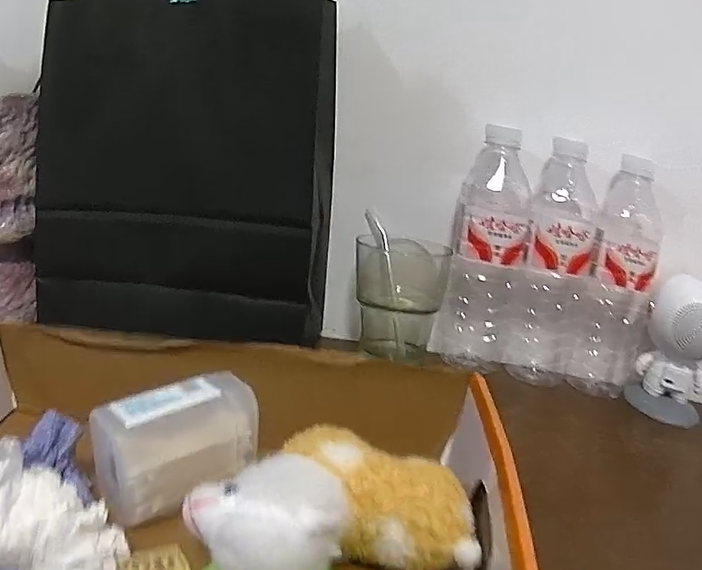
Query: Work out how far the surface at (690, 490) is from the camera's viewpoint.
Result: It's about 400 millimeters away.
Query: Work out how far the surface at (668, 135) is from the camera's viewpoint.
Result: It's about 525 millimeters away.
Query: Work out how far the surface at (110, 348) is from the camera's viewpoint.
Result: It's about 375 millimeters away.
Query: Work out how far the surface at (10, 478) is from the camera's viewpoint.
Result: It's about 223 millimeters away.
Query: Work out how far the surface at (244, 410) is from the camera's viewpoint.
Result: It's about 314 millimeters away.
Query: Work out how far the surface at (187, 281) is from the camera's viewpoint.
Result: It's about 498 millimeters away.
